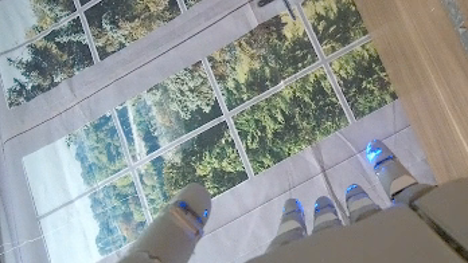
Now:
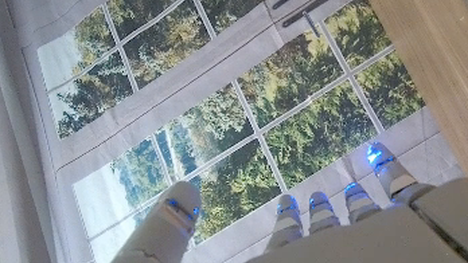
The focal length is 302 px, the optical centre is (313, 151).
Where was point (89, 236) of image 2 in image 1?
[39, 214]
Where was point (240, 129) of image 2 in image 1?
[208, 110]
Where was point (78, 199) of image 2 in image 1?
[28, 174]
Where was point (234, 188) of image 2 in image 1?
[199, 171]
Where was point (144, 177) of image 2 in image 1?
[102, 155]
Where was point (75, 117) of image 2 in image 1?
[28, 85]
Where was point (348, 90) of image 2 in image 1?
[322, 77]
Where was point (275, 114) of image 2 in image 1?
[245, 97]
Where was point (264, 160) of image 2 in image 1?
[231, 143]
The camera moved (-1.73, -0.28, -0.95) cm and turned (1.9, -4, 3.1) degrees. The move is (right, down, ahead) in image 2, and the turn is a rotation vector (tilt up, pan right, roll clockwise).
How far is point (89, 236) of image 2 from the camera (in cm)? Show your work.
Same point in image 1: (39, 214)
Lens distortion: small, but non-square pixels can throw off triangulation
Depth by eye ≈ 59.6 cm
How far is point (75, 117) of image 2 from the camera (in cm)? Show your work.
Same point in image 1: (28, 85)
Lens distortion: small, but non-square pixels can throw off triangulation
Depth by eye ≈ 65.3 cm
